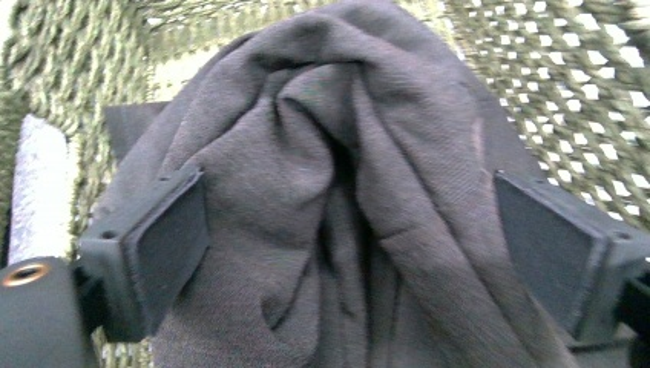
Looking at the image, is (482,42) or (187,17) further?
(187,17)

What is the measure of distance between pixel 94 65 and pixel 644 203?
292 mm

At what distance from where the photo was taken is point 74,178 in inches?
6.86

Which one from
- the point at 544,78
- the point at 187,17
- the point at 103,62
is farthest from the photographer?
the point at 187,17

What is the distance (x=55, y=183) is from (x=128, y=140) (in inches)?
1.97

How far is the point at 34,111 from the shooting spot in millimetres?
158

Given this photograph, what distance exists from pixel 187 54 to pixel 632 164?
11.60 inches

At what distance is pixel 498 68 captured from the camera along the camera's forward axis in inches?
8.08

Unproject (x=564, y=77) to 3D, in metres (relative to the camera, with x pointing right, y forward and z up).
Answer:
(0.112, 0.154, 0.050)

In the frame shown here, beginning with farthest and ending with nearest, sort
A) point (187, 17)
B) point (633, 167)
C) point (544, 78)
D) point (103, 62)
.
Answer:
point (187, 17), point (103, 62), point (544, 78), point (633, 167)

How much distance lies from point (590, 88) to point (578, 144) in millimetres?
27

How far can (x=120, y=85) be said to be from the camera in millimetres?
230

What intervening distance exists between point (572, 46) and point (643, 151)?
0.05 metres

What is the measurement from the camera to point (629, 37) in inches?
4.74

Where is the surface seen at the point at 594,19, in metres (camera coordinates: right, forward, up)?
(0.108, 0.132, 0.066)

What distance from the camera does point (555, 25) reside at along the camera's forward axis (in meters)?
0.15

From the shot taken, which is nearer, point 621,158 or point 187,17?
point 621,158

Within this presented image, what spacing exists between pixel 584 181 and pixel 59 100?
0.27m

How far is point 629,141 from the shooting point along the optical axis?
0.13 metres

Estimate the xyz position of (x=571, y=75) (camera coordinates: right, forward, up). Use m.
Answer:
(0.112, 0.150, 0.049)

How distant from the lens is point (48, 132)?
16.4 cm

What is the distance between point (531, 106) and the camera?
7.20 inches

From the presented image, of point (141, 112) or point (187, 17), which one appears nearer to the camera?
point (141, 112)
